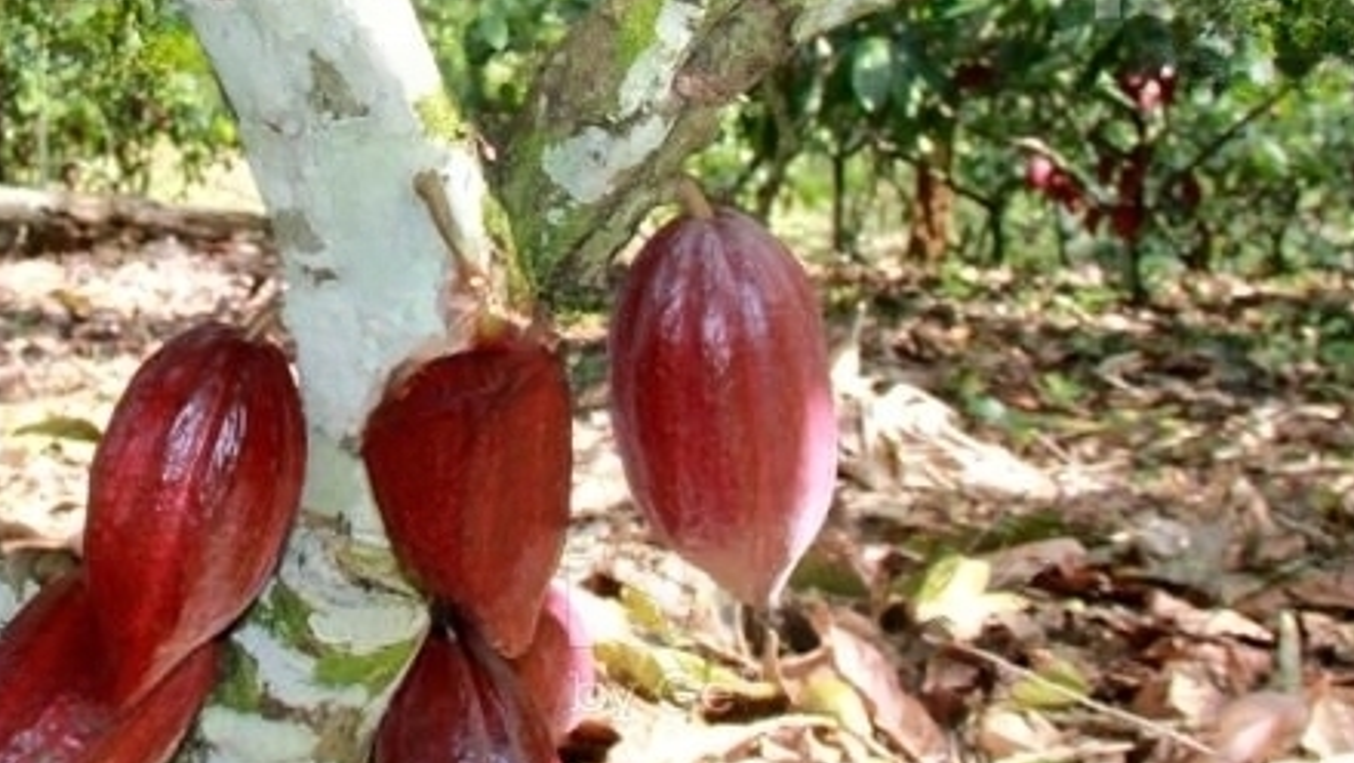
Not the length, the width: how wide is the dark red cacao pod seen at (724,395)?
The dark red cacao pod seen at (724,395) is approximately 0.09 metres in width.
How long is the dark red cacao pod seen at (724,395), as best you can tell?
The longest side of the dark red cacao pod seen at (724,395) is approximately 0.17 metres.
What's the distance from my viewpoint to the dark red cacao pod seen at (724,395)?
From the viewpoint of this photo, the dark red cacao pod seen at (724,395) is 1.52 metres away.
